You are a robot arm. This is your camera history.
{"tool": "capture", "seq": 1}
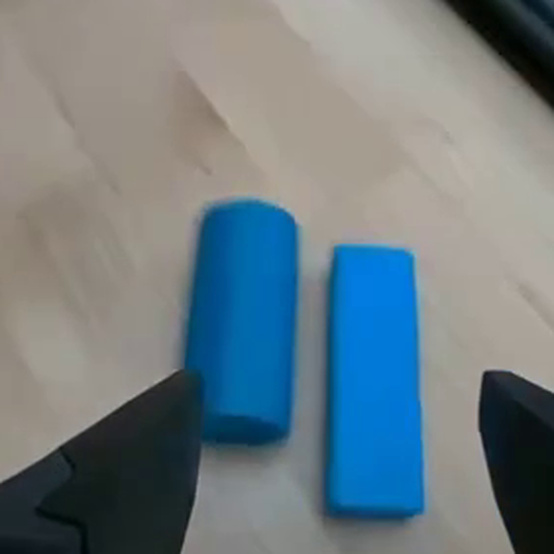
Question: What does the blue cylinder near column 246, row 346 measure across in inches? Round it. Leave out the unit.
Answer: 1

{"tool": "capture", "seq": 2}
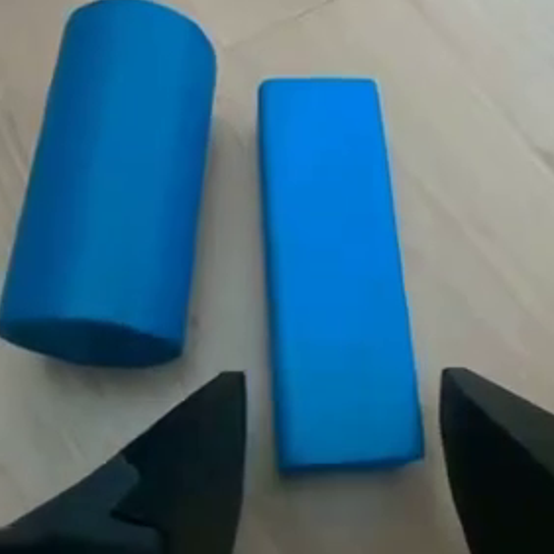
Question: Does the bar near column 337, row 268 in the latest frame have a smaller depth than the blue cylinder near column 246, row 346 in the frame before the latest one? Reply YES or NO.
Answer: YES

